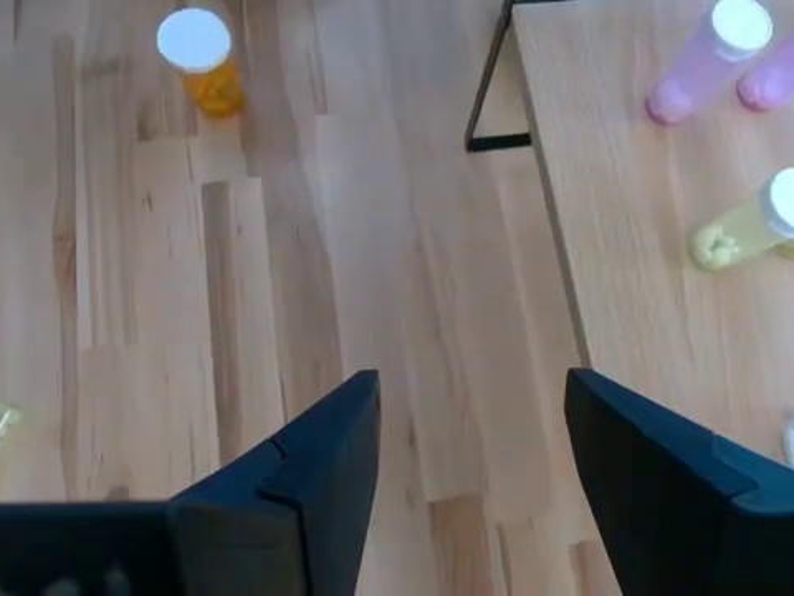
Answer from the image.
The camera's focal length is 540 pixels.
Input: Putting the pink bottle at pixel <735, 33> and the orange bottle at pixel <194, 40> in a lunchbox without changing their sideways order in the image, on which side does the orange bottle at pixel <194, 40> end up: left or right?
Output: left
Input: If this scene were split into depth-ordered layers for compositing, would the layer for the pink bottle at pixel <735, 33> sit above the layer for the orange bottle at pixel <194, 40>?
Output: yes
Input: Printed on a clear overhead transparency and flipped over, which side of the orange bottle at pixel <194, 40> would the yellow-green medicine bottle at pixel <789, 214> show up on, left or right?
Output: left
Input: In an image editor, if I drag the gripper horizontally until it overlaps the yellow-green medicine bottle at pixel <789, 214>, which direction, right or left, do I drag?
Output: right
